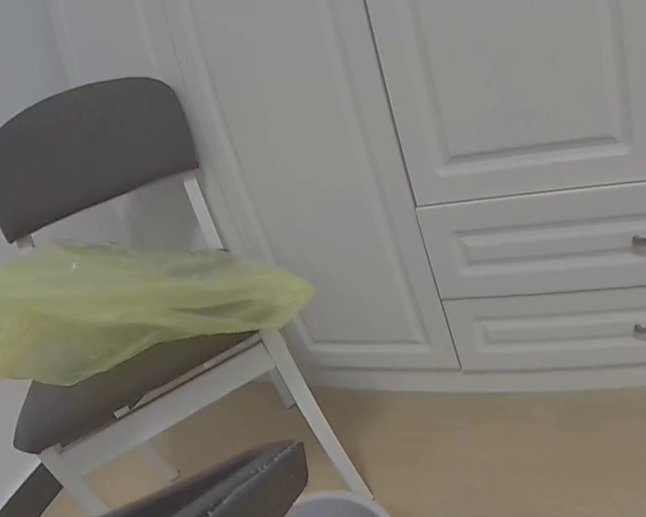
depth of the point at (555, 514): 22.1in.
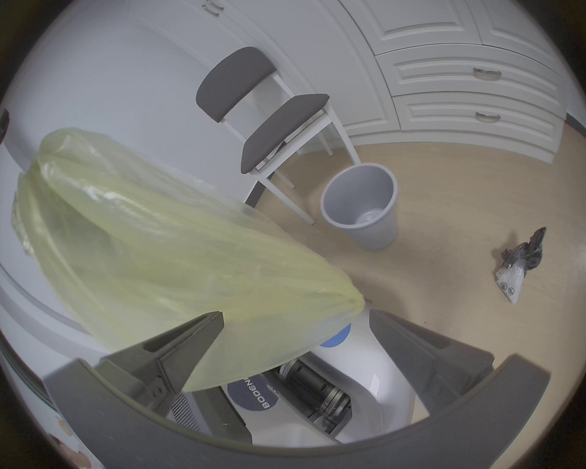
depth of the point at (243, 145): 43.1in.
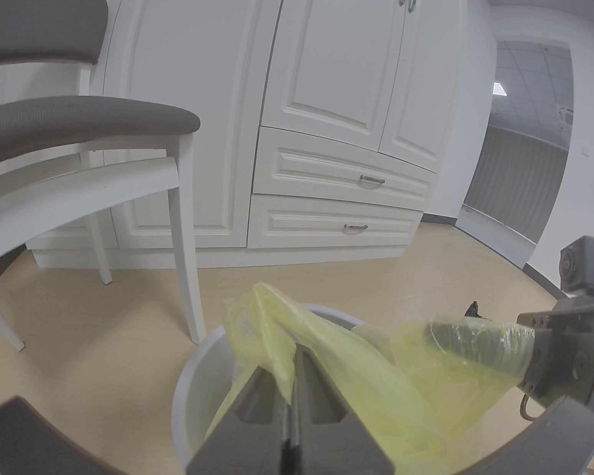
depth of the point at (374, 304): 24.2in.
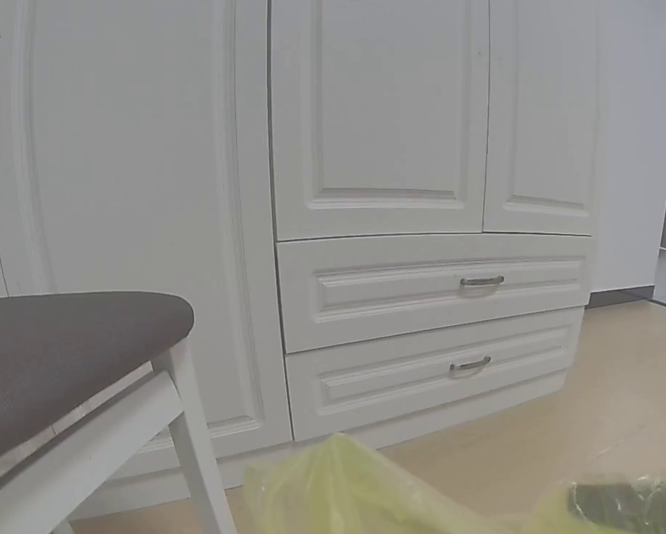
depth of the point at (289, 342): 23.8in.
